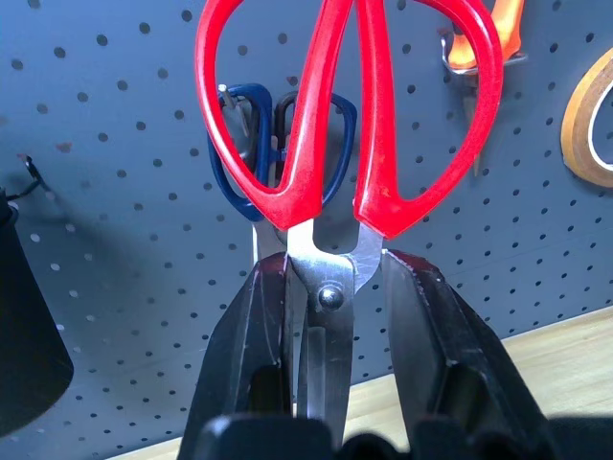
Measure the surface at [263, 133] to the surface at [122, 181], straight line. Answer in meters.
0.11

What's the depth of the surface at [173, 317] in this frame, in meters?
0.30

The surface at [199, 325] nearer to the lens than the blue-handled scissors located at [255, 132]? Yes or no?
No.

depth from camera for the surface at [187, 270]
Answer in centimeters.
28

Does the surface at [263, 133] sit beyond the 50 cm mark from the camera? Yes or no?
No.

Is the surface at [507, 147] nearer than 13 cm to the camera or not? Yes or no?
No.

